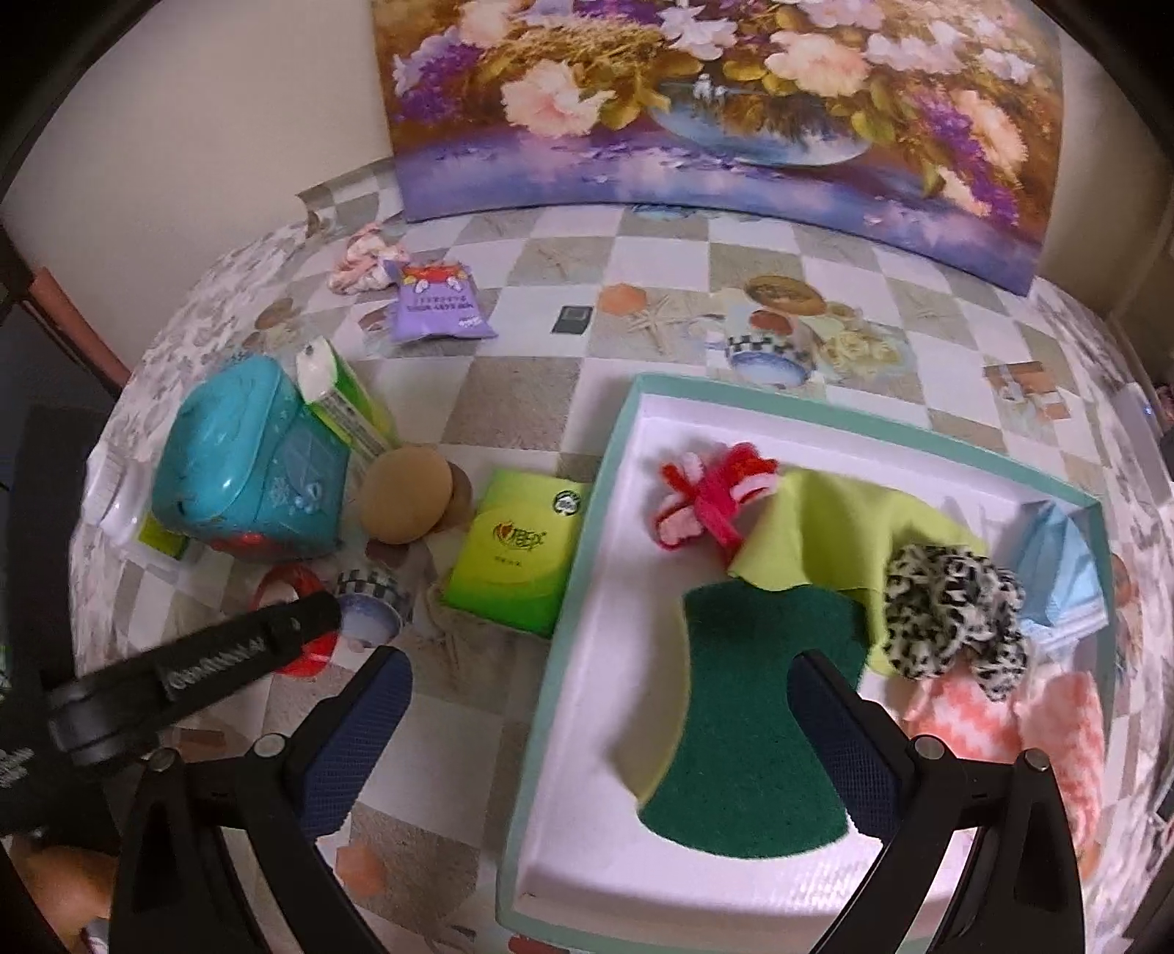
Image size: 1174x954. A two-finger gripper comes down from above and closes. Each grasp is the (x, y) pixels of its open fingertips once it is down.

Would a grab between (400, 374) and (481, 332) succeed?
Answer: No

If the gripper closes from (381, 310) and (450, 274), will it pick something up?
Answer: Yes

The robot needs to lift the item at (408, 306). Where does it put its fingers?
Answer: [[390, 325], [496, 269]]

